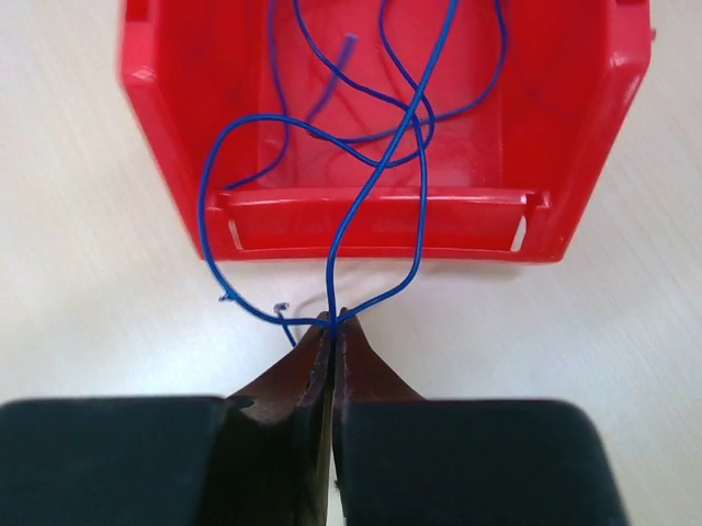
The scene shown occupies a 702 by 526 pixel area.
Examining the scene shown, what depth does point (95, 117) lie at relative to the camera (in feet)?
0.600

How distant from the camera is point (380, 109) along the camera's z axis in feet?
0.577

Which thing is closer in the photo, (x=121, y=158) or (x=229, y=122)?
(x=229, y=122)

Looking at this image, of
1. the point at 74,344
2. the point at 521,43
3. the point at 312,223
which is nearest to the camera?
the point at 312,223

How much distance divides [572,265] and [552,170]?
0.062 metres

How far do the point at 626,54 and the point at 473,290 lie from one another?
97 millimetres

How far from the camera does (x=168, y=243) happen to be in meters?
0.177

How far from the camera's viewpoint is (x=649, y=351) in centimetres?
16.7

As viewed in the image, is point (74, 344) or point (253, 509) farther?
point (74, 344)

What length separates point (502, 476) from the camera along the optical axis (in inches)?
1.19

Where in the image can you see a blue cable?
(362, 197)

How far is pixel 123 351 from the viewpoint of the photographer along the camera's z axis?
17.5 cm

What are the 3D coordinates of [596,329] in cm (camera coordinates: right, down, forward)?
(9.5, 2.5, 16.8)

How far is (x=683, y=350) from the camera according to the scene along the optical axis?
0.546 feet

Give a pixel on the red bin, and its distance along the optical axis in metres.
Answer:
(165, 77), 0.107 metres

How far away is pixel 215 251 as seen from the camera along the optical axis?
5.64 inches

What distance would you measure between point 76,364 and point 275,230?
109 millimetres

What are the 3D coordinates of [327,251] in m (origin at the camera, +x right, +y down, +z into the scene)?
(-0.009, -0.005, 0.144)

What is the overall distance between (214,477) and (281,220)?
0.106 meters
